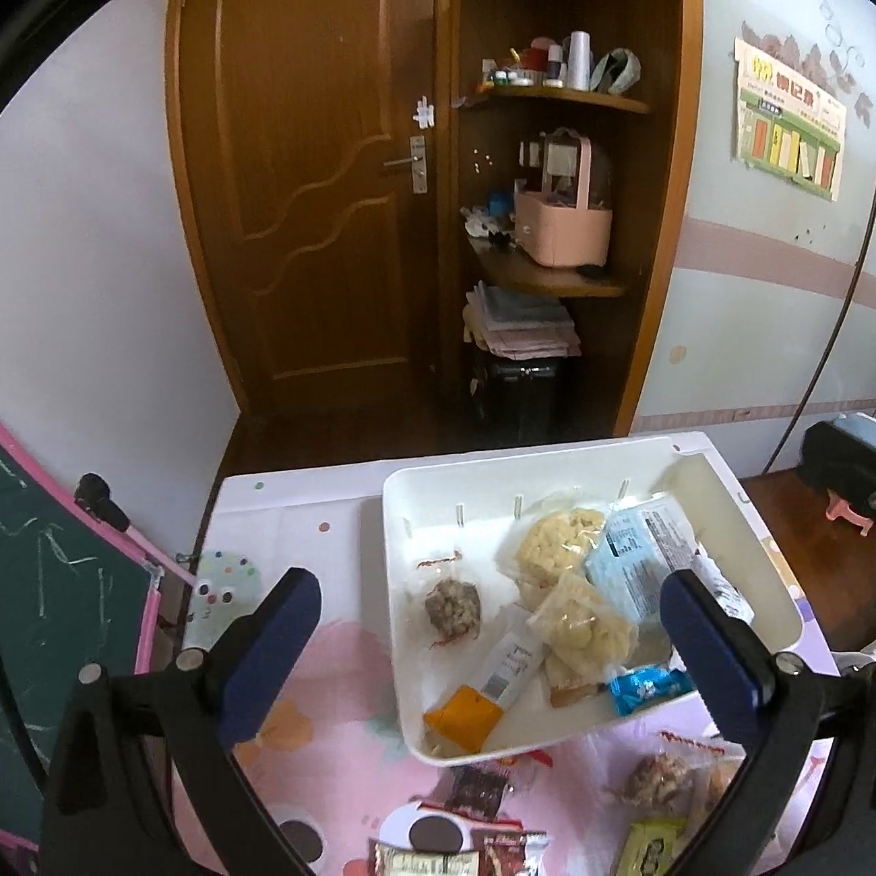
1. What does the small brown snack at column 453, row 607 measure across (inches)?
1.9in
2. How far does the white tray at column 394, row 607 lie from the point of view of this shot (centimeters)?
27.3cm
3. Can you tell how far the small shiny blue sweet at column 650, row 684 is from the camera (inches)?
10.8in
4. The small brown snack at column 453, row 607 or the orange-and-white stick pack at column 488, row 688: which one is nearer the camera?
the orange-and-white stick pack
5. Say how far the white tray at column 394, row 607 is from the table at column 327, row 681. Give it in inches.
4.7in
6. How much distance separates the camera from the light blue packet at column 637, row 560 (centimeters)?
36.4cm
